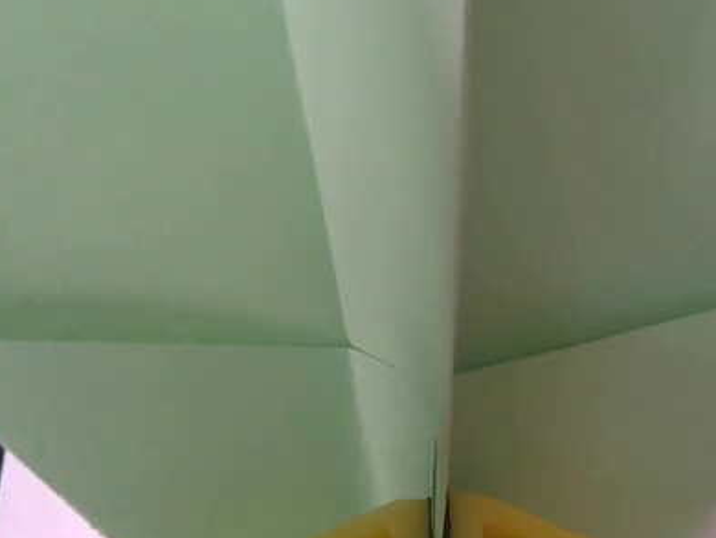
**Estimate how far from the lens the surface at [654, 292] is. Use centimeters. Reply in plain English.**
9.2 cm, roughly.

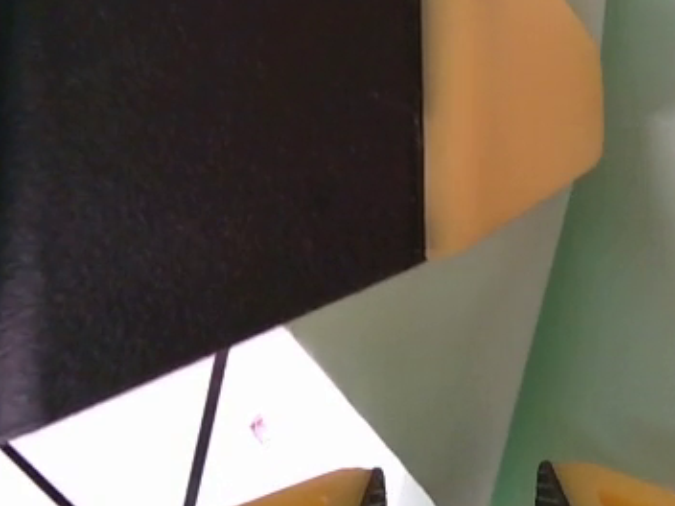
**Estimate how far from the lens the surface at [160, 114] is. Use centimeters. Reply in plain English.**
5.9 cm, roughly.

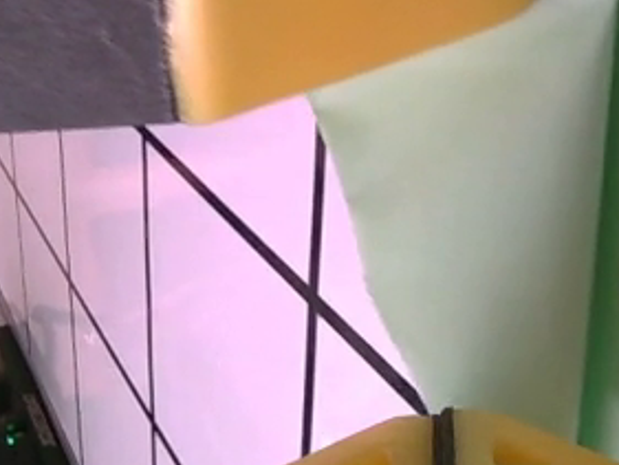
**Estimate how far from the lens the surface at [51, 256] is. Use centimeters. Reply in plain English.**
40.0 cm, roughly.

